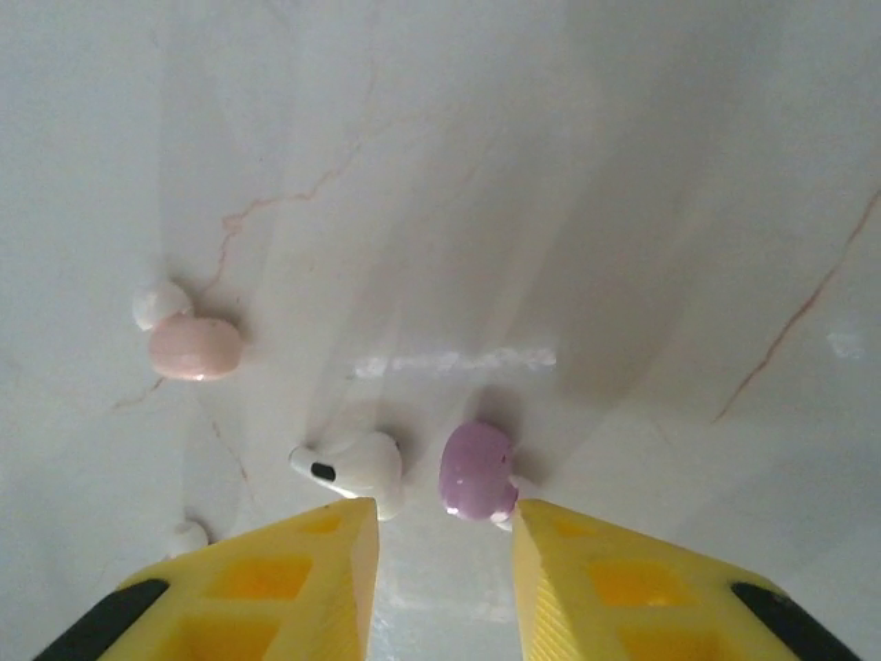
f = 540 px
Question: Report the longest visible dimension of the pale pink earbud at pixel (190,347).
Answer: about 0.027 m

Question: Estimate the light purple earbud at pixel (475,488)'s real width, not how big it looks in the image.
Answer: about 0.015 m

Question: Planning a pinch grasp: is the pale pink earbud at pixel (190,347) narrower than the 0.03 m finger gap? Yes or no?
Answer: yes

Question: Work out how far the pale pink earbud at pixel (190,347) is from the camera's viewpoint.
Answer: about 0.118 m

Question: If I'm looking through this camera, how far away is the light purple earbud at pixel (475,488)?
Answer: about 0.110 m

